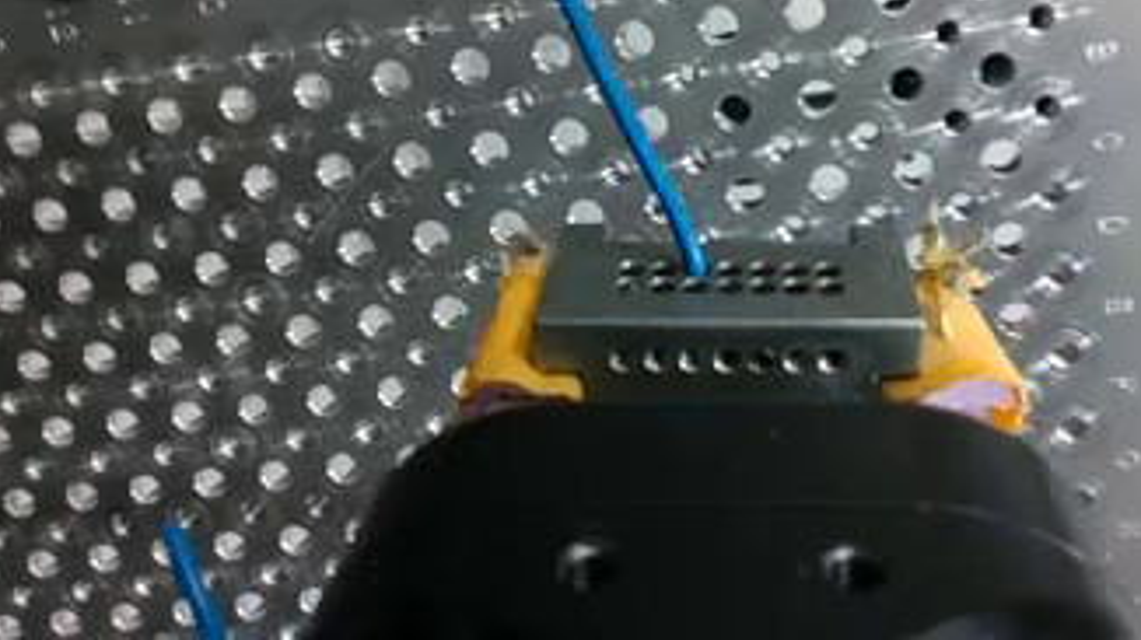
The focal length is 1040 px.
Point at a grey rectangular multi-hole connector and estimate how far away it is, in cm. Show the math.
Location: (792, 326)
Edges: (540, 314), (918, 314)
Size in pixels = 918 - 540 = 378 px
Actual size ≈ 4.1 cm
Distance from the camera = focal length × actual size / size in pixels = 1040 × 4.1 / 378 = 11.3 cm
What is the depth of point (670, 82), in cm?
24.6
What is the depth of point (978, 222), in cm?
24.7
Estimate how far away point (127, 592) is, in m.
0.306
